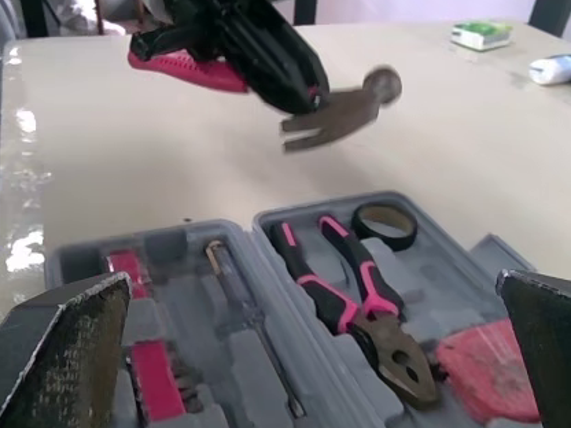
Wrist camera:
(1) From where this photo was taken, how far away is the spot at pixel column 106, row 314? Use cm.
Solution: about 8.8 centimeters
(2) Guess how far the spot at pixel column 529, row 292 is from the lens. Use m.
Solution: about 0.091 meters
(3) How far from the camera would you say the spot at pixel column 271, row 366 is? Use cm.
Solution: about 25.9 centimeters
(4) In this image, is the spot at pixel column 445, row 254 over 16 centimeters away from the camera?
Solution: yes
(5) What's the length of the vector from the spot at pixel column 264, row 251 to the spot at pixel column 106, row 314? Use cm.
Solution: about 24.2 centimeters
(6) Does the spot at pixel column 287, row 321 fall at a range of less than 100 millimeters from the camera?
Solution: no
